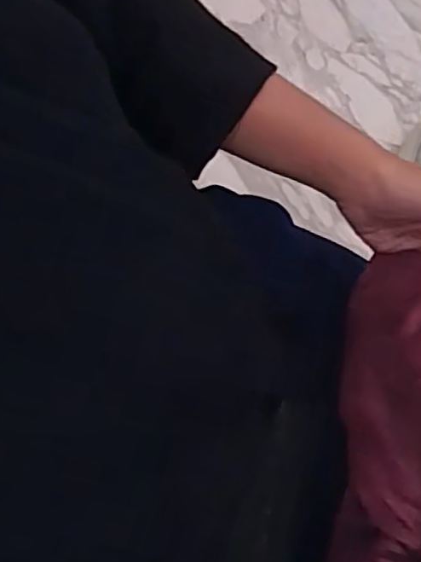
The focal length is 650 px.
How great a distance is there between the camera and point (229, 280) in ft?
1.33

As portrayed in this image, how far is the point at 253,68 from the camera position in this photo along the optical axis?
449 mm

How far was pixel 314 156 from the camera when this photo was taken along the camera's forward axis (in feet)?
1.45

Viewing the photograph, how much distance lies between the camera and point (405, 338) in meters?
0.37

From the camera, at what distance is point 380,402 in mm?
387

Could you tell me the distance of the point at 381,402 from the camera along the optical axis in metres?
0.39

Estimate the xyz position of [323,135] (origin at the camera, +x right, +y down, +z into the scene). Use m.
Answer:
(0.079, -0.099, 0.434)

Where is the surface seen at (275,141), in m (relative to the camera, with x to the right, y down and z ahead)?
(0.048, -0.097, 0.450)

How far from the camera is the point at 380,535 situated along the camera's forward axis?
38.1 centimetres

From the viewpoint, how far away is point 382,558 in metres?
0.38

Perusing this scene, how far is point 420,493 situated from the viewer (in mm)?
370

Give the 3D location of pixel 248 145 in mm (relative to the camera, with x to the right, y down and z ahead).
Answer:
(30, -96, 461)
